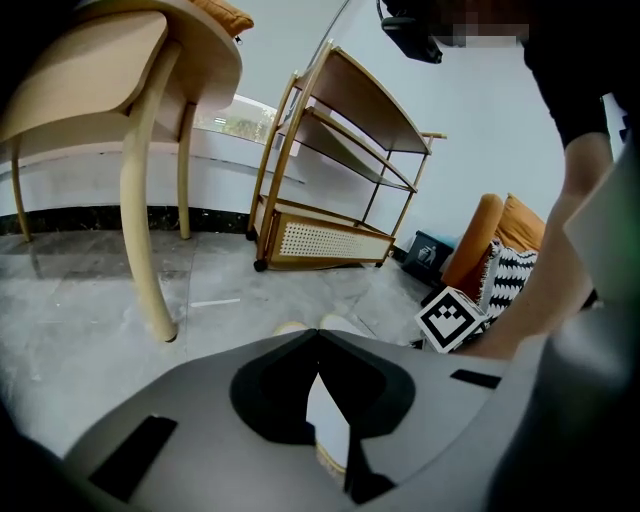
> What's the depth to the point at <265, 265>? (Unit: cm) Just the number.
44.2
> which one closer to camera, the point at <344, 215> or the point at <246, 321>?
point at <246, 321>
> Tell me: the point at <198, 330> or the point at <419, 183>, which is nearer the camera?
point at <198, 330>
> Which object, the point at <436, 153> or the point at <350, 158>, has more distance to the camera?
point at <436, 153>
